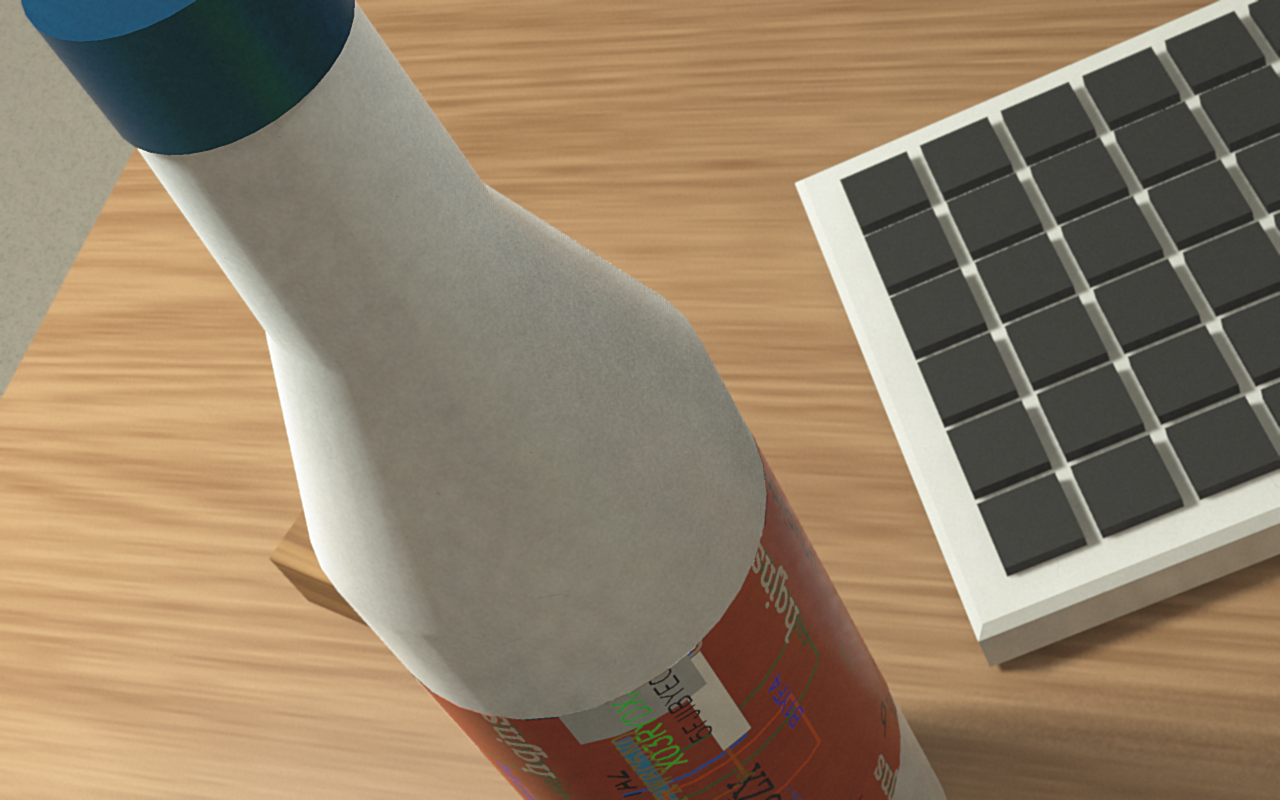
lens-to-point 1234,281 distance (meters): 0.403
point 662,453 z distance from camera (meters): 0.261
point 366,26 distance from viewpoint (meters): 0.224
less depth (point 930,369 vs point 563,608): point 563,608
point 315,335 to point 662,453 dist (meters): 0.049
depth at point 315,335 (meters): 0.238
sensor-to-point 681,719 distance (meters): 0.286
